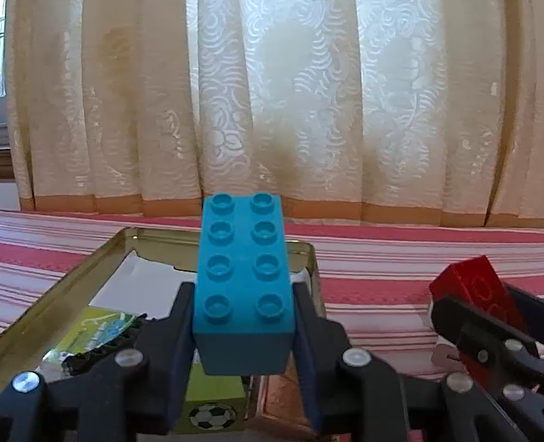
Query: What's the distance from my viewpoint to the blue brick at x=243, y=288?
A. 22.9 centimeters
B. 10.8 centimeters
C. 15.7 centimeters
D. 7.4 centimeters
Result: B
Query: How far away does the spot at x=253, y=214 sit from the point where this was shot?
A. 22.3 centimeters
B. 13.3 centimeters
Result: B
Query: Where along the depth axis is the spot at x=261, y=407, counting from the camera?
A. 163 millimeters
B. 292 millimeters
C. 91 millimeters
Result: A
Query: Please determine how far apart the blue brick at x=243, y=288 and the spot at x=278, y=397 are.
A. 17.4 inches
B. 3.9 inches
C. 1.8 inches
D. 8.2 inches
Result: B
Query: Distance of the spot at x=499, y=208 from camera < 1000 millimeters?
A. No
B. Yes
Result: B
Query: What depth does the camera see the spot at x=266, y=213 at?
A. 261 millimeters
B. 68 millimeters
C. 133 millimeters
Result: C
